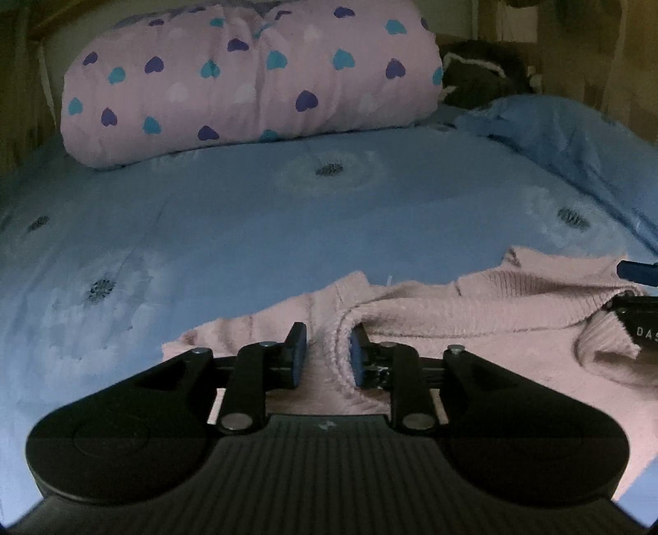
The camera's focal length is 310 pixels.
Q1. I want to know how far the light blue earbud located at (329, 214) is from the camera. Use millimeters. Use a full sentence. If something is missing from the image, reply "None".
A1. None

Q2. Locate a blue bedsheet and estimate the distance from the camera (millimeters). If something is missing from the image, reply "None".
A2. (247, 231), 322 mm

Q3. Can you tell if the surface at (412, 131) is more than 260 mm away from the camera?
A3. yes

Q4. Let me know the depth of the surface at (584, 294). Use millimeters. Use a full sentence.
A4. The surface at (584, 294) sits 170 mm from the camera.

